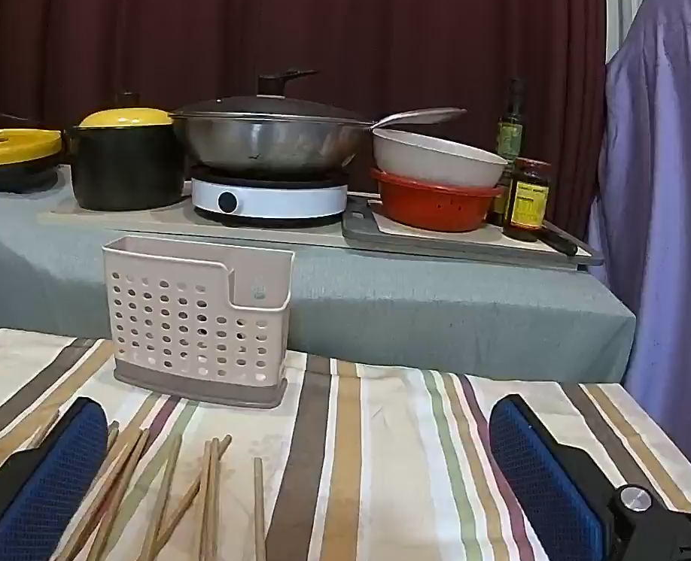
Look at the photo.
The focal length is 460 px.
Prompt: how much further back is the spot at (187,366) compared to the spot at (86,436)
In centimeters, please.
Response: 34.7 cm.

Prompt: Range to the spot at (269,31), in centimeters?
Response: 94.5 cm.

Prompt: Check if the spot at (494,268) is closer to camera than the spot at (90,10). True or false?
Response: True.

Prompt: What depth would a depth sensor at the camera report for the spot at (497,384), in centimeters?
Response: 53.0 cm.

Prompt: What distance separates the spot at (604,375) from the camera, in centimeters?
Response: 60.5 cm.

